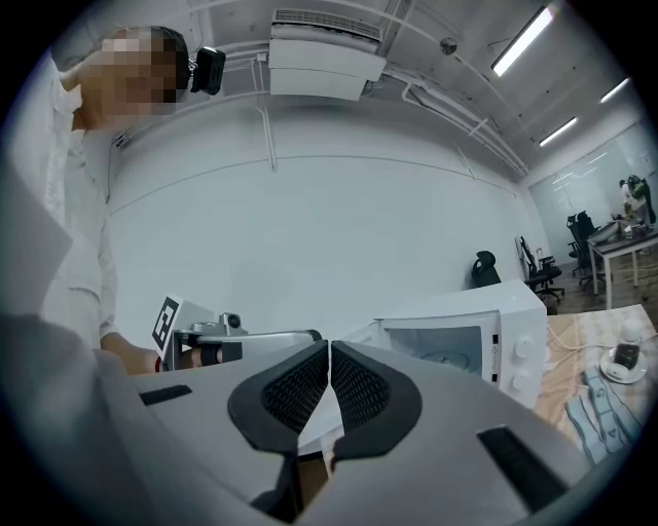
Operator: For pixel 465,251 and pixel 253,167, which is farther from the camera? Tell me briefly.
Robot: The farther one is pixel 465,251.
Operator: Please compute the straight-line distance between pixel 300,325 and pixel 200,186. In mm, please. Tell me briefly.
Robot: Just about 1141 mm.
Operator: Which one is closer up, pixel 300,325 or pixel 416,282? Tell me briefly.
Robot: Pixel 300,325, by the look of it.
Operator: Along the viewing direction, how far away is pixel 244,196 (mm)? Tell me briefly.
Robot: 879 mm or so.
Operator: Would you say pixel 450,213 sits under 900 mm away from the camera? Write 1 for yes and 0 for no.
Robot: 0
Operator: Depth to pixel 200,186, please. In mm, please. Tell me briefly.
Robot: Somewhere near 828 mm.
Operator: Pixel 244,196 to pixel 465,251, how far (mm)? Tell me briefly.
Robot: Around 1928 mm, point to point.
